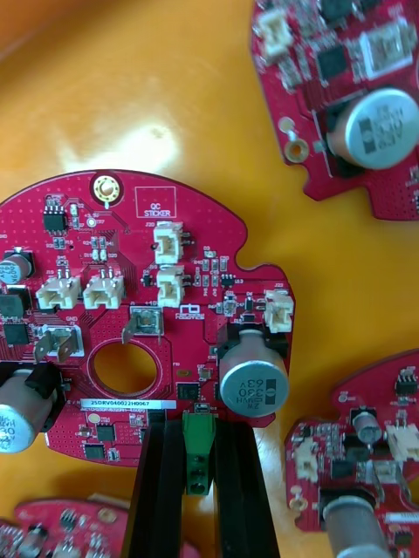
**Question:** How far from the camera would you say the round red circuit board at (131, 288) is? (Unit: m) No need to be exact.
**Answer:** 0.09 m.

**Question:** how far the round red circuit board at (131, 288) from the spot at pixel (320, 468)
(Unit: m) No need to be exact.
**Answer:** 0.08 m.

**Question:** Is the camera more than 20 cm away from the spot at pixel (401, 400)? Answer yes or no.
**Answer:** No.

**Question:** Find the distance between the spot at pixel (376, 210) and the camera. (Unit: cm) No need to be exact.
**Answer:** 9 cm.

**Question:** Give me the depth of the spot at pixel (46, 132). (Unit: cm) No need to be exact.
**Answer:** 10 cm.

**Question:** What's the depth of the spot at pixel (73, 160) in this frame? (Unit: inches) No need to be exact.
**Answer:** 4 in.

